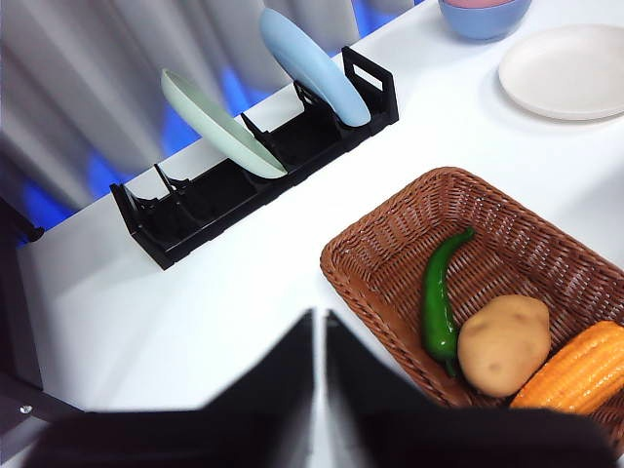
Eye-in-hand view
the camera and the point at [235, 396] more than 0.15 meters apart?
No
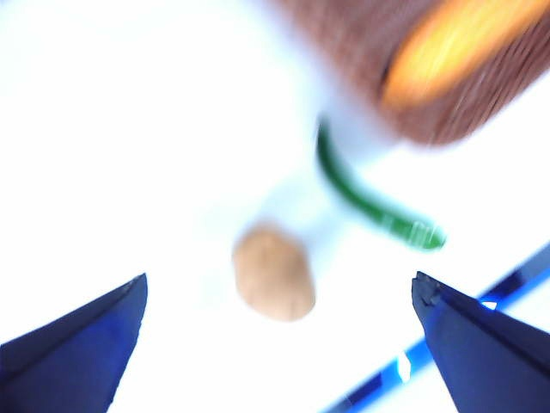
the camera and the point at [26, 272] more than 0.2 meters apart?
Yes
